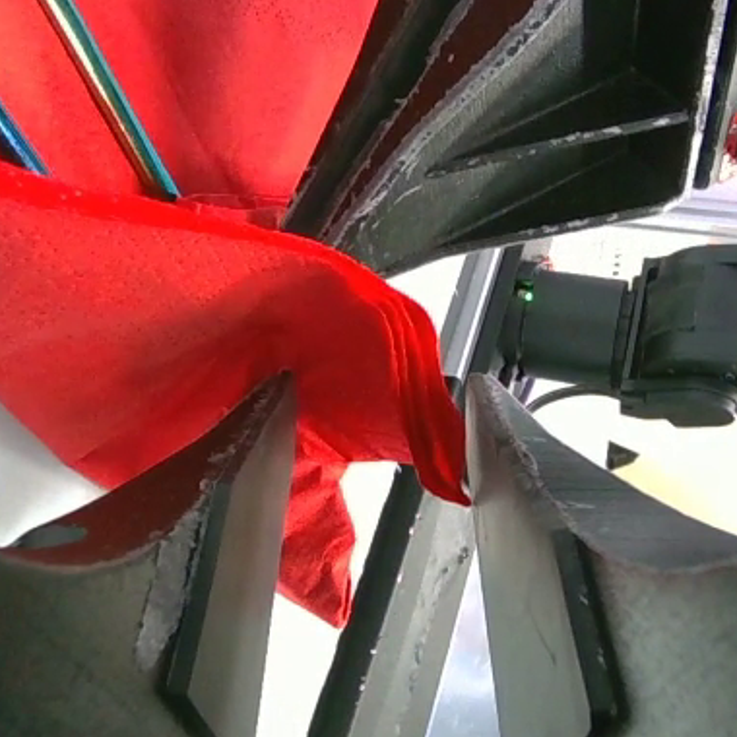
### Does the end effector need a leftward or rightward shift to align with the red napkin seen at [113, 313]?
left

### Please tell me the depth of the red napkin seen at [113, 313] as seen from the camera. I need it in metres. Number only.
0.12

